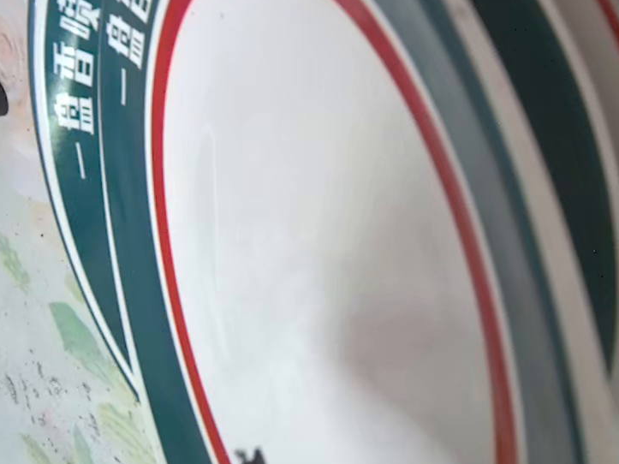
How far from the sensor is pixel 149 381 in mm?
199

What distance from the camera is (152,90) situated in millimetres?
159

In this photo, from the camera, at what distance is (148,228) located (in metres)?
0.18

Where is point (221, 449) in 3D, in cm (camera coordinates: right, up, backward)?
(-2.4, -5.8, -18.3)

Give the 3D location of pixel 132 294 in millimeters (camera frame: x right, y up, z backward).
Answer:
(-54, -17, -195)

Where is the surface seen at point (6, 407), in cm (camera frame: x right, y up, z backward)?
(-19.3, -10.4, -42.5)

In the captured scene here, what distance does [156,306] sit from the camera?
19.1cm

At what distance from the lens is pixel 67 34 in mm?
167

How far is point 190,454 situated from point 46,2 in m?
0.13

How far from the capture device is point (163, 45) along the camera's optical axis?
0.15 metres

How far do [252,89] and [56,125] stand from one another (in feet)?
0.27

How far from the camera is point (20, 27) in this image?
0.824ft

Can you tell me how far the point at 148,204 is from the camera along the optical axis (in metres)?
0.18

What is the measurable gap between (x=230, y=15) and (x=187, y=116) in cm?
3.6

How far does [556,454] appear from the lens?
5.8cm
